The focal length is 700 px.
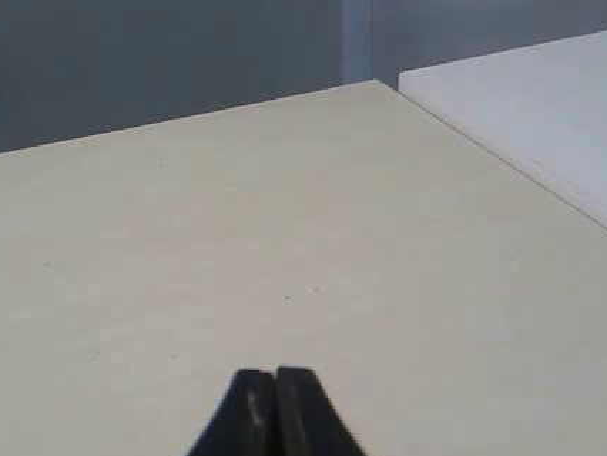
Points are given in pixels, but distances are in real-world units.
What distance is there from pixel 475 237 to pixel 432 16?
0.554m

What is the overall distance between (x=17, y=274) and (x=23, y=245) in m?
0.035

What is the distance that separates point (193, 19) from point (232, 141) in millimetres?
292

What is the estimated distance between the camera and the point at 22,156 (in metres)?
0.616

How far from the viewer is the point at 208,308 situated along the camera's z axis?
16.74 inches

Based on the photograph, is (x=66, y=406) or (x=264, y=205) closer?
(x=66, y=406)

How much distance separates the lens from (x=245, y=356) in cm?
38.8

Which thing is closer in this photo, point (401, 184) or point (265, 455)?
point (265, 455)

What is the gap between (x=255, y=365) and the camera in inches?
15.06

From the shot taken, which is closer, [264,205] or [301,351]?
[301,351]

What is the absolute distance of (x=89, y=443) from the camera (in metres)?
0.344

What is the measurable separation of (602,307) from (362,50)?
2.047ft

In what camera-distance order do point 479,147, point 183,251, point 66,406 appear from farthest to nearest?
point 479,147 → point 183,251 → point 66,406

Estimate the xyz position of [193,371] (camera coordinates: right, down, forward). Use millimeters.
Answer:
(-60, 78, 381)

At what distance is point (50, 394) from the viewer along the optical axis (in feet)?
1.222

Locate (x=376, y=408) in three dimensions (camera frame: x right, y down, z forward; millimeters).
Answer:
(36, 90, 352)

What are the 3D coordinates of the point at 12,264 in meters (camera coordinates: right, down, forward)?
(-0.199, 0.025, 0.476)

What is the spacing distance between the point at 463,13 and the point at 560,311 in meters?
0.637

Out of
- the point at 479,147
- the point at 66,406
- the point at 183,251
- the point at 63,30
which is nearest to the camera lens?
the point at 66,406

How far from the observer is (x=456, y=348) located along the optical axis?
0.384 m

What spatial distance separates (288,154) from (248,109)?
106 millimetres

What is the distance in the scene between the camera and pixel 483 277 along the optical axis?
43.4cm

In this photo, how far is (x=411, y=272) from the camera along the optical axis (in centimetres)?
44.3
